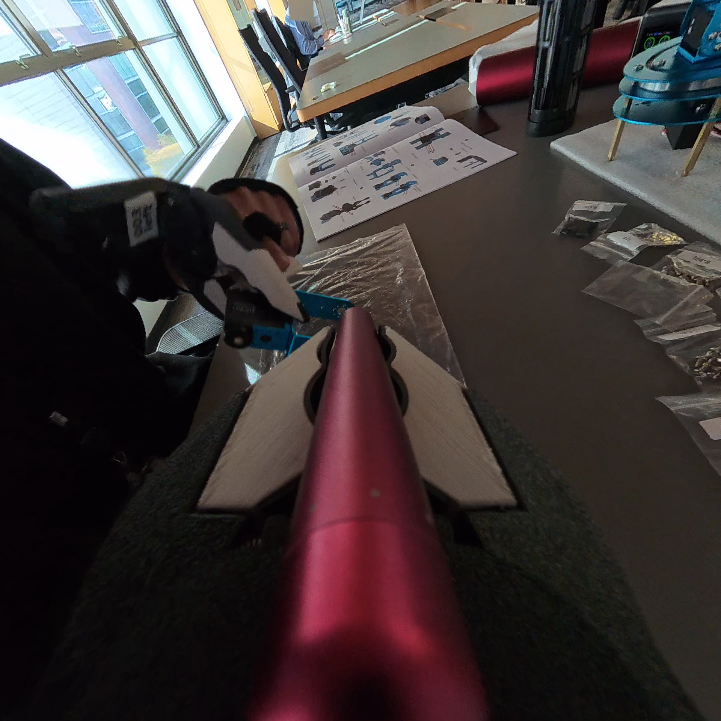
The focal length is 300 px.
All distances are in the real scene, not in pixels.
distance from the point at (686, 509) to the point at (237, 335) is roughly 10.4 in
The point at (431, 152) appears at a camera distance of 18.5 in.
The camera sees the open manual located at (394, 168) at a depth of 18.7 in.
